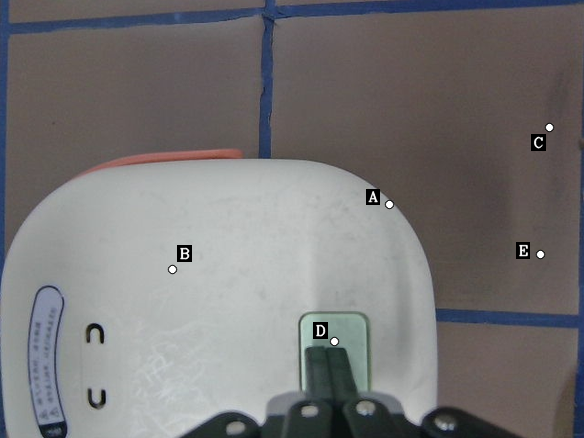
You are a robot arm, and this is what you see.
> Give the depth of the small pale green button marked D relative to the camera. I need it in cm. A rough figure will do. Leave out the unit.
16
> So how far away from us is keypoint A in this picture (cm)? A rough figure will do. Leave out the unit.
17
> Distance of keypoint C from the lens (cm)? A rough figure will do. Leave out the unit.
32
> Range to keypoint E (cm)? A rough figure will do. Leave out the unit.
32
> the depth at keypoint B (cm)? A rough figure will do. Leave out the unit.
16
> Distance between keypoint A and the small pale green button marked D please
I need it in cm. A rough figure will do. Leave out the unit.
6
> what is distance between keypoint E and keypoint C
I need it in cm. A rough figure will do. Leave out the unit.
10
